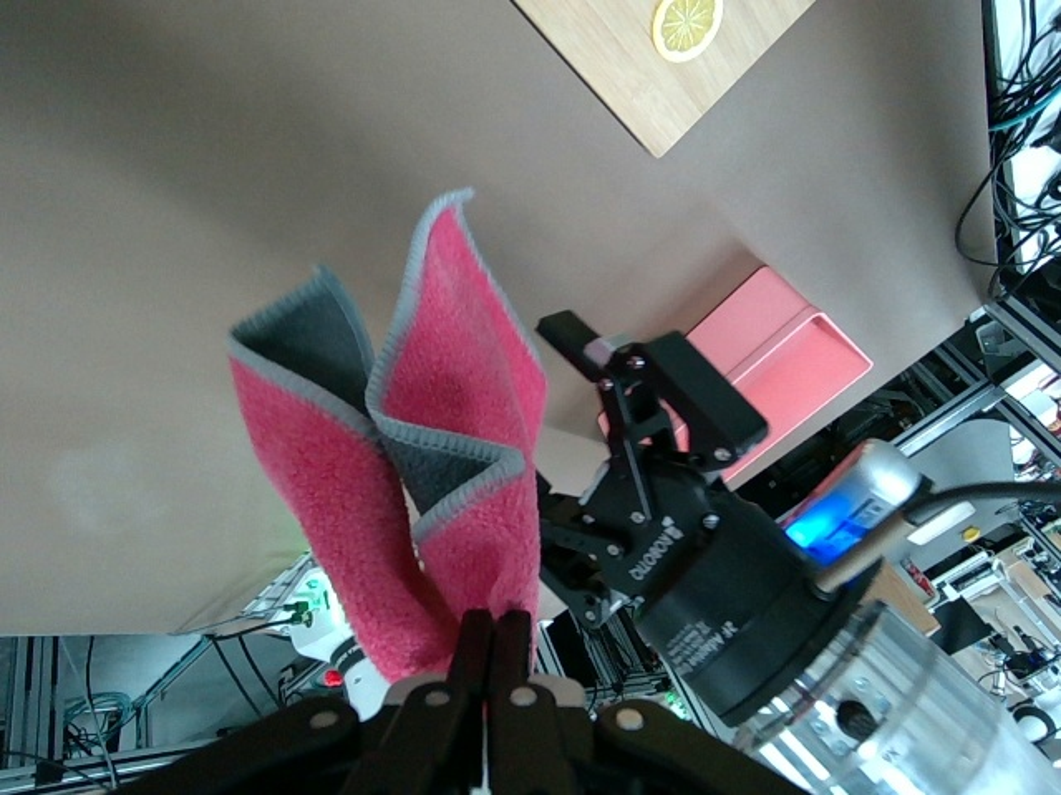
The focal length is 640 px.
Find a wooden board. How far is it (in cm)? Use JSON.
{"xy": [602, 37], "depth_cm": 48.1}
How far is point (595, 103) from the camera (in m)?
0.532
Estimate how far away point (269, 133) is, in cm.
44.3
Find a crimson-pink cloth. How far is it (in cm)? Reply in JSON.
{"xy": [448, 388], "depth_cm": 17.8}
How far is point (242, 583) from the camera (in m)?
0.879
